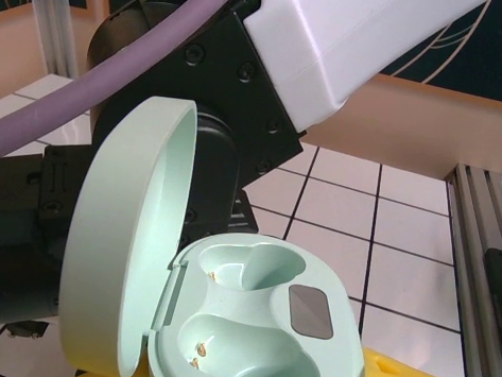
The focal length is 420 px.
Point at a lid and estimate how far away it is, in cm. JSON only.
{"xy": [130, 212], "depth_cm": 6.4}
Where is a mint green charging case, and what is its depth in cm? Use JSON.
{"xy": [242, 320], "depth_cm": 8.3}
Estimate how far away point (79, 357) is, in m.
0.068
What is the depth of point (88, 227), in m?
0.063
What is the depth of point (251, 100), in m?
0.134
